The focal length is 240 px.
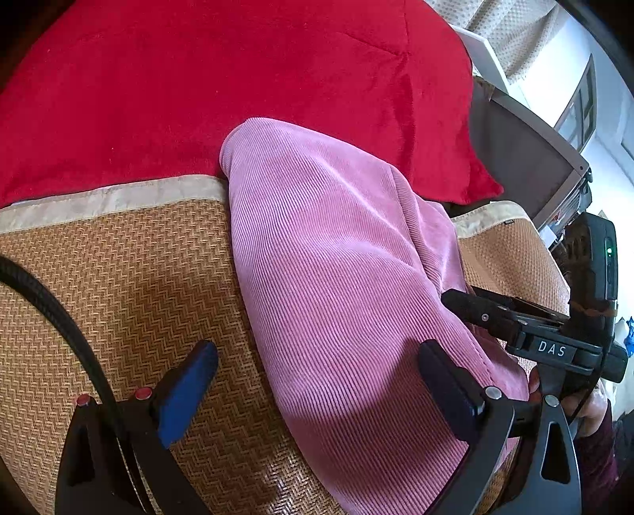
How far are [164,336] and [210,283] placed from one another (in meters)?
0.07

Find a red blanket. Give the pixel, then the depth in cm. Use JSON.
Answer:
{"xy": [238, 79], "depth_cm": 21.0}

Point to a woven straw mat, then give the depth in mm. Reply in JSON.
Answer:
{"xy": [119, 285], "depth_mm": 173}

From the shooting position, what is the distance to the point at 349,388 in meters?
0.10

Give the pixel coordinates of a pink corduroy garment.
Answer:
[337,269]

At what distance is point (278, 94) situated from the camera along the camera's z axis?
24.3cm

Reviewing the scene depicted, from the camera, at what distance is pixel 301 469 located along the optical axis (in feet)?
0.46

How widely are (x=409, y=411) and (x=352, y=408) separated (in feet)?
0.10

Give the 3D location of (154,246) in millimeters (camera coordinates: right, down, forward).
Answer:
(-168, -27, 211)

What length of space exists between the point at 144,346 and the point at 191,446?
88 millimetres

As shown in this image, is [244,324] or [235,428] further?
[244,324]

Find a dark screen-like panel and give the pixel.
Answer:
(523, 159)

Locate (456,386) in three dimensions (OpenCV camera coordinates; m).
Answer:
(0.053, 0.043, 0.074)

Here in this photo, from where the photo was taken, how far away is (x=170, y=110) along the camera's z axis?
191 millimetres

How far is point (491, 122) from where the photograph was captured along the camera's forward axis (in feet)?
1.89

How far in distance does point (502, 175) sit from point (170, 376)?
93.4 cm

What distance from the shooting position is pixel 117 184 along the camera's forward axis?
9.08 inches

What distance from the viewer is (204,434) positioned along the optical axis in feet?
0.44

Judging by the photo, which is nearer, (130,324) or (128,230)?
(130,324)

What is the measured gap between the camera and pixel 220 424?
0.467 ft

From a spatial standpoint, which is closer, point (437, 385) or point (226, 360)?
point (437, 385)
